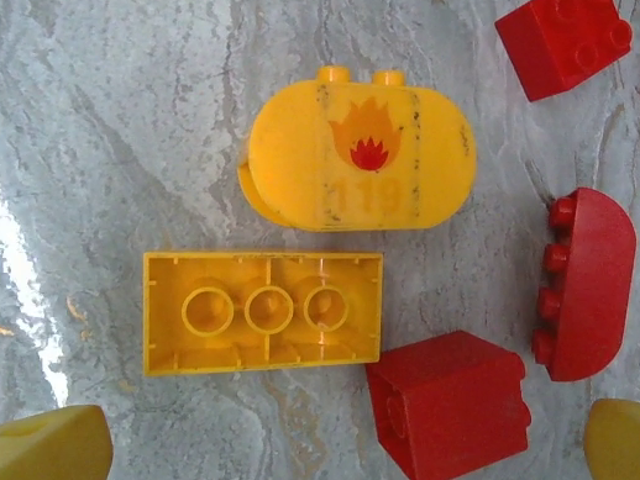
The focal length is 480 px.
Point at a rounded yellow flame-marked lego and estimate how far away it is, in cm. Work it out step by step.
Position in the image: (361, 157)
Endpoints: (246, 148), (475, 148)
Size in the image = 475 - 246 = 229 px
Actual size ≈ 6.3 cm
Depth = focal length × actual size / size in the image = 480 × 6.3 / 229 = 13.2 cm
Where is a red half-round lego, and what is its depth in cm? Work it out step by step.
Position in the image: (589, 280)
Endpoints: (572, 381), (598, 191)
Size in the image = √((598 - 572)² + (381 - 191)²) = 192 px
Actual size ≈ 6.1 cm
Depth = focal length × actual size / size in the image = 480 × 6.1 / 192 = 15.2 cm
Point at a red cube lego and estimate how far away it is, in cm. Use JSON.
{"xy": [449, 406], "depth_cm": 13.9}
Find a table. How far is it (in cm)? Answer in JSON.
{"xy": [132, 95], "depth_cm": 13.6}
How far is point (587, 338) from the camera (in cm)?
15.3
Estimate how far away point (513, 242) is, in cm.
17.8
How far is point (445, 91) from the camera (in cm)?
16.6
